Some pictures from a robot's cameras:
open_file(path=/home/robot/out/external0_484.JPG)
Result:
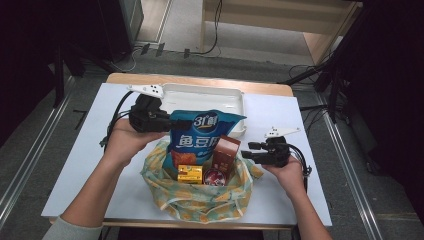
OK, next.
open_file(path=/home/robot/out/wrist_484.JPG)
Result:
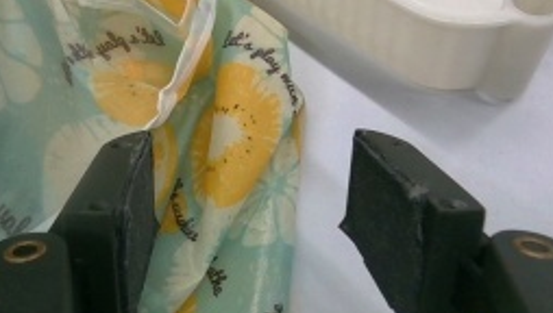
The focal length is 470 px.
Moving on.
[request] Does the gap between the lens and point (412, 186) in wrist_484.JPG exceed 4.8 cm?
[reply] Yes
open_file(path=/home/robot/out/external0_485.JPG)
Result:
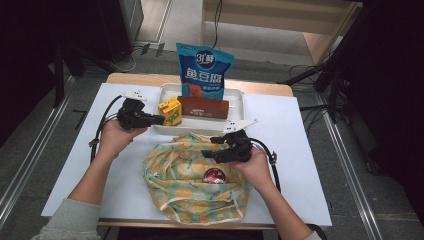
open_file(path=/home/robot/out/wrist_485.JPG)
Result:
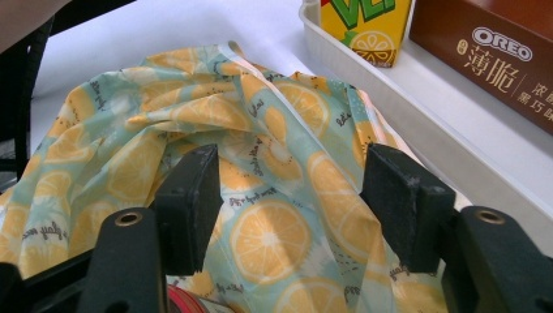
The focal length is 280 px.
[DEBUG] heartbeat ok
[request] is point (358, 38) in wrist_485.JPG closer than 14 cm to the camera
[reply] No
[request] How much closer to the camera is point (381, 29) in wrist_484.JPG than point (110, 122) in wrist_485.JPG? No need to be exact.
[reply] 5 cm
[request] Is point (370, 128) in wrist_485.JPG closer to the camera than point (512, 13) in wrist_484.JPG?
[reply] No
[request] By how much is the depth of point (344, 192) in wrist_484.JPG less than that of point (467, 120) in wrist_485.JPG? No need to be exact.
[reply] 4 cm
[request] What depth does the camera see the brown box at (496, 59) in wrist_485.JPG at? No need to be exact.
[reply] 19 cm
